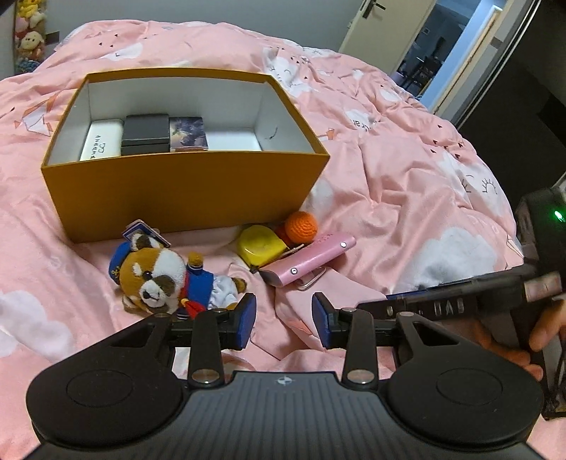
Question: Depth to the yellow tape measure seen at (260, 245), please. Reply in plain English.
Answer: From the viewpoint of this photo, the yellow tape measure seen at (260, 245) is 32.6 cm away.

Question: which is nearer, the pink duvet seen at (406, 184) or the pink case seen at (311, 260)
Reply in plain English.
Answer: Comparing the pink duvet seen at (406, 184) with the pink case seen at (311, 260), the nearer to the camera is the pink case.

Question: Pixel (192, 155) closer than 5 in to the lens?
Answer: no

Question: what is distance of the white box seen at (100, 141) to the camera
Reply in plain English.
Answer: The white box seen at (100, 141) lies at roughly 29.1 cm from the camera.

